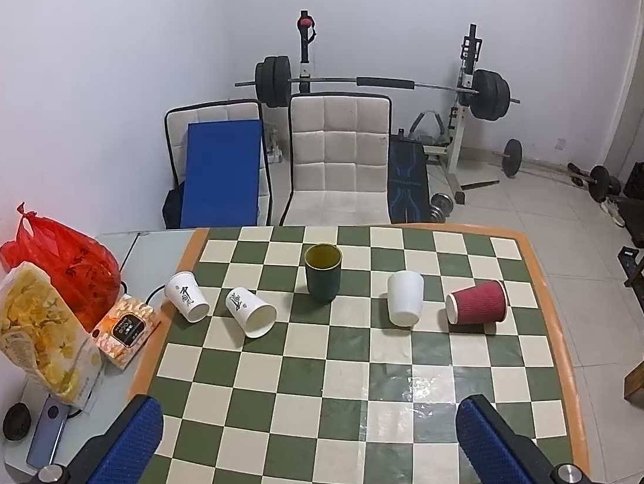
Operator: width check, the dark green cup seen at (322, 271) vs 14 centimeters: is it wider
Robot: Nope
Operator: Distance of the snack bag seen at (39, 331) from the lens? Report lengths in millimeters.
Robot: The camera is 469 millimeters from the snack bag seen at (39, 331).
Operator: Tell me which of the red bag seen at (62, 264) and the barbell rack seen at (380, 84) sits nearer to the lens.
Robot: Closer: the red bag
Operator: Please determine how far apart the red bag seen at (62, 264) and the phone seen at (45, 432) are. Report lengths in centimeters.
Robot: My estimate is 35.5 centimeters.
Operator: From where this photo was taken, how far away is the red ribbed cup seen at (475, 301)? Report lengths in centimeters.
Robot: Approximately 63.9 centimeters.
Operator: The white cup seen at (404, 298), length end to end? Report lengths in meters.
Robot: Roughly 0.114 meters at its longest.
